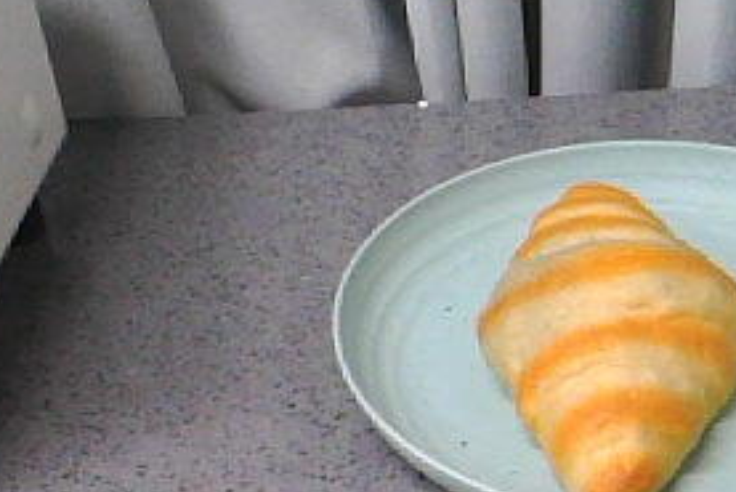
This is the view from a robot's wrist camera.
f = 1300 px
Prompt: Let me know whether the striped golden bread exceeds 2 inches in width. Answer yes or no.
Response: yes

Prompt: What's the distance from my viewpoint to the striped golden bread?
Response: 14.8 inches

